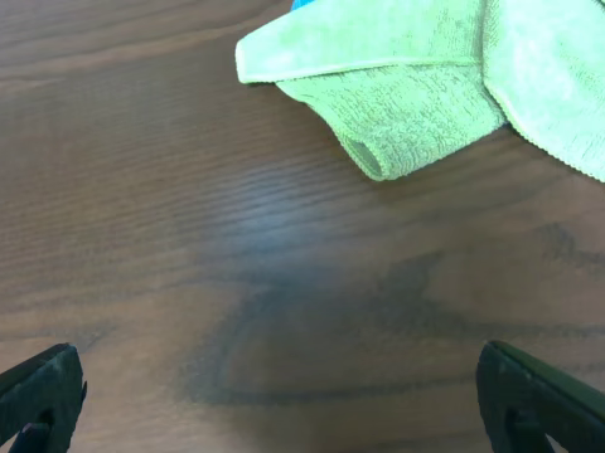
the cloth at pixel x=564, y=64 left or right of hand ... right
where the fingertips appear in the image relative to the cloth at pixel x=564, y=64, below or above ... below
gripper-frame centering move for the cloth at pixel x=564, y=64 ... 15.1 centimetres right / 5.9 centimetres up
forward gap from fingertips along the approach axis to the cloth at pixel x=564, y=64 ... 15.7 centimetres
